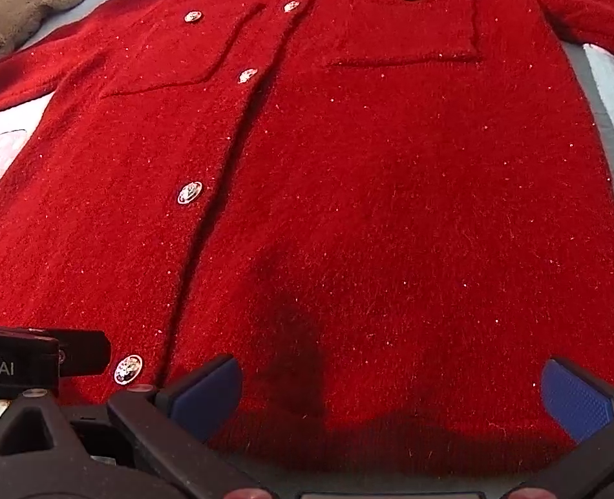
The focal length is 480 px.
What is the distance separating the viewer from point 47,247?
0.293 metres

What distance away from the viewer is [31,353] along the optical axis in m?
0.143

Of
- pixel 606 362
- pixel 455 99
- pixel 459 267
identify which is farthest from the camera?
pixel 455 99

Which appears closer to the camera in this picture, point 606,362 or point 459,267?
point 606,362

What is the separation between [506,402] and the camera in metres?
0.167

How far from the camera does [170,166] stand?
299 mm

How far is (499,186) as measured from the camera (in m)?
0.228

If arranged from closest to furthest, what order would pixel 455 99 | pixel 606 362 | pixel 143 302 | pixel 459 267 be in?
pixel 606 362, pixel 459 267, pixel 143 302, pixel 455 99

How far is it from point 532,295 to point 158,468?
170 millimetres

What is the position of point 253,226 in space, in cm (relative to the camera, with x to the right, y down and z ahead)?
(-2.8, -1.2, 25.0)

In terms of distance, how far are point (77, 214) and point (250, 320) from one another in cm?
17.4

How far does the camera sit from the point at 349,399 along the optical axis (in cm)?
18.5

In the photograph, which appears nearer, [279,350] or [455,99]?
[279,350]

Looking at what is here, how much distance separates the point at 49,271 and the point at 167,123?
0.133 metres

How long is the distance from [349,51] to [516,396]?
25.9 centimetres

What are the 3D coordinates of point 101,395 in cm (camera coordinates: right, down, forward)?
(-10.2, 6.9, 21.0)

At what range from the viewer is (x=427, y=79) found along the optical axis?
11.22 inches

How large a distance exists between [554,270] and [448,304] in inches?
2.00

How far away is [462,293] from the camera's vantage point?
0.199 m

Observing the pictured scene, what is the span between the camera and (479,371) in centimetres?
17.7

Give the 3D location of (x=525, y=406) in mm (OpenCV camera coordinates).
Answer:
(82, 61, 164)

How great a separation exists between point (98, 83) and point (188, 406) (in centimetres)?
39.0

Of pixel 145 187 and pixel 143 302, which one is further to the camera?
pixel 145 187
